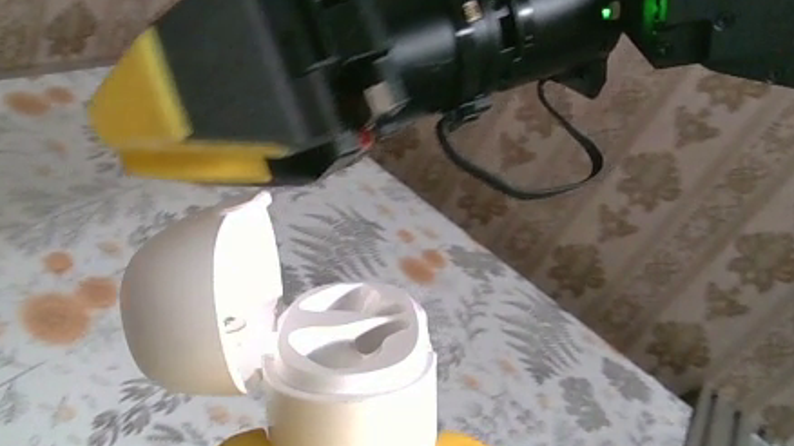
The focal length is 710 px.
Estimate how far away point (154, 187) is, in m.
0.646
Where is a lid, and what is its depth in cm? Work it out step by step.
Location: (202, 290)
Opposite edges: (190, 217), (215, 395)
Span in pixels = sqrt((215 - 190)^2 + (395 - 217)^2) = 180 px
True span: about 2.4 cm
Distance from the camera = focal length * true span / span in pixels = 710 * 2.4 / 180 = 9.5 cm
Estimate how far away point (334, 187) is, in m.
0.786
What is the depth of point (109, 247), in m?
0.559
